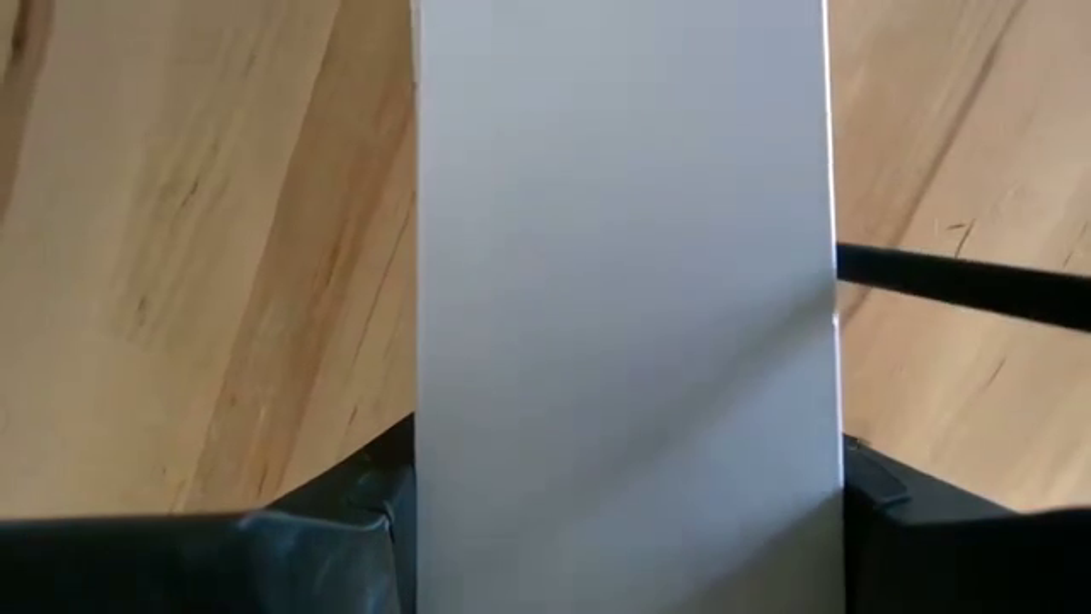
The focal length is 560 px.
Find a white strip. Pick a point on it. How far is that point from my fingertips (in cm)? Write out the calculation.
Where the fingertips would meet: at (600, 403), depth ≈ 10.9 cm
White strip: at (631, 440), depth ≈ 7.0 cm
Ahead = object depth - fingertip depth = 7.0 - 10.9 = -3.9 cm
Right of the fingertips ≈ 0.0 cm
Down from the fingertips ≈ -0.2 cm
Total distance = √(ahead² + right² + down²) = √((-3.9)² + 0.0² + (-0.2)²) = 3.9 cm
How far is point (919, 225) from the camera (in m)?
0.167
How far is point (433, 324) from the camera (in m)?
0.072
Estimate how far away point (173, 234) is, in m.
0.172
